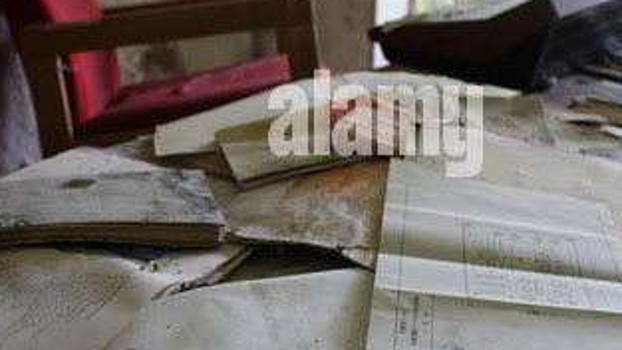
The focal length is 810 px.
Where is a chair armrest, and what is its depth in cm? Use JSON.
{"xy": [181, 26], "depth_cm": 138.7}
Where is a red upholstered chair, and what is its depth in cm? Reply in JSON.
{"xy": [96, 32], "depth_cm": 132.7}
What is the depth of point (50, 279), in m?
0.750
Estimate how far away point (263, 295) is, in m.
0.739
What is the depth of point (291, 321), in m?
0.714
